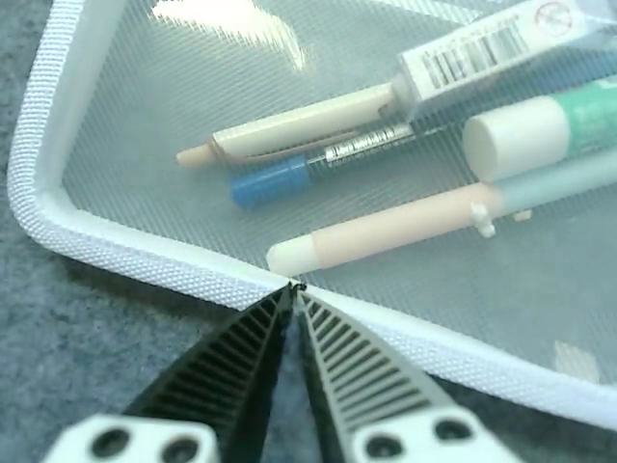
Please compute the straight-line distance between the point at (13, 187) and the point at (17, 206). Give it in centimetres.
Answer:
0.7cm
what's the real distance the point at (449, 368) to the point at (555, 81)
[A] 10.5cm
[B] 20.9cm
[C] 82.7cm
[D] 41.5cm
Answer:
[A] 10.5cm
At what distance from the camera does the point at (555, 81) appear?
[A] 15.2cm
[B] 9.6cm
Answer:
[A] 15.2cm
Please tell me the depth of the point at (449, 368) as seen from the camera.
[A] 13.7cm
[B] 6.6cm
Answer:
[A] 13.7cm
